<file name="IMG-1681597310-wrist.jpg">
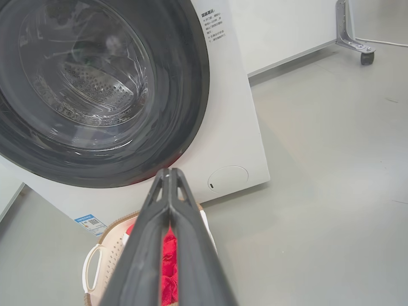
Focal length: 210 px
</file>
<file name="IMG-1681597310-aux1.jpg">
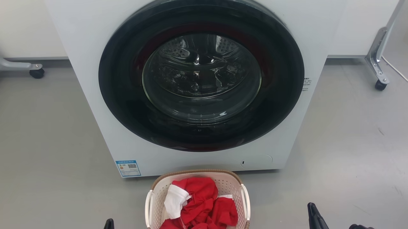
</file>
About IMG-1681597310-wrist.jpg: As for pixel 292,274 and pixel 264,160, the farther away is pixel 264,160.
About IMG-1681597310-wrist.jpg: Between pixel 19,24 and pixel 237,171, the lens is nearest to pixel 19,24.
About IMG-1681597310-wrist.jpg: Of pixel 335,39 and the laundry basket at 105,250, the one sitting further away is pixel 335,39.
